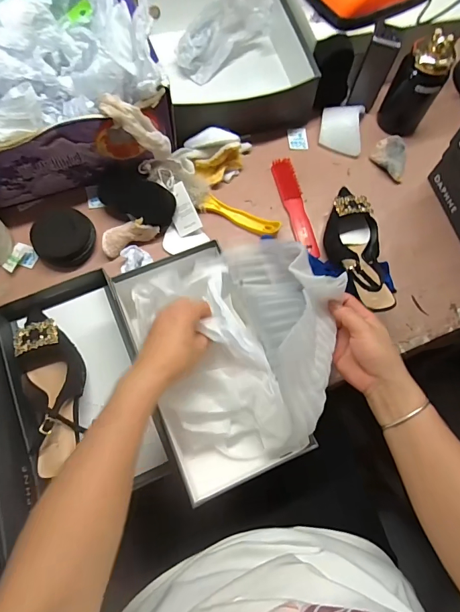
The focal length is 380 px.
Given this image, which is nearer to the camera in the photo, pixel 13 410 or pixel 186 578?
pixel 186 578

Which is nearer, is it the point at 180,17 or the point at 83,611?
the point at 83,611

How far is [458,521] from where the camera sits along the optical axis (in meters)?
0.350

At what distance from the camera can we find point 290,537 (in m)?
0.418

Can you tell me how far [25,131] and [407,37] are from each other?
589 millimetres

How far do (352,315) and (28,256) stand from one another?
1.629 ft

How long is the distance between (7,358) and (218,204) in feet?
1.286

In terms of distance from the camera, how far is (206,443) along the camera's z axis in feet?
1.667

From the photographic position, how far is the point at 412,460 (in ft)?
1.273

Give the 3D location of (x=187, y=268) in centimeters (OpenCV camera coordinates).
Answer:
(-5.9, -5.1, 51.9)

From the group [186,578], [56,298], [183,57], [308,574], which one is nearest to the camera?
[308,574]

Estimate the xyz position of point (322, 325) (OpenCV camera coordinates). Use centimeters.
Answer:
(10.8, 2.2, 44.1)

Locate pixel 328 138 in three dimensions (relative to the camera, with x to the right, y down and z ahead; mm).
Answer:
(178, -302, 677)

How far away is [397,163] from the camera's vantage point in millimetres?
656

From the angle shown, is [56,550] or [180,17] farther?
[180,17]

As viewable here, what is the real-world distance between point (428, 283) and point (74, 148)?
1.913ft

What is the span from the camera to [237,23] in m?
0.699

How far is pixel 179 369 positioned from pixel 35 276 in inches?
12.94

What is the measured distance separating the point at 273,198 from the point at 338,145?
0.161 metres

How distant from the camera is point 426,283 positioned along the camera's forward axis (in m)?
0.605

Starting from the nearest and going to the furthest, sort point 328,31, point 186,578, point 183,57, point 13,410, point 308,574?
1. point 308,574
2. point 186,578
3. point 13,410
4. point 328,31
5. point 183,57

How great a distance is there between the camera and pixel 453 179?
23.55 inches

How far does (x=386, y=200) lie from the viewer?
25.44 inches
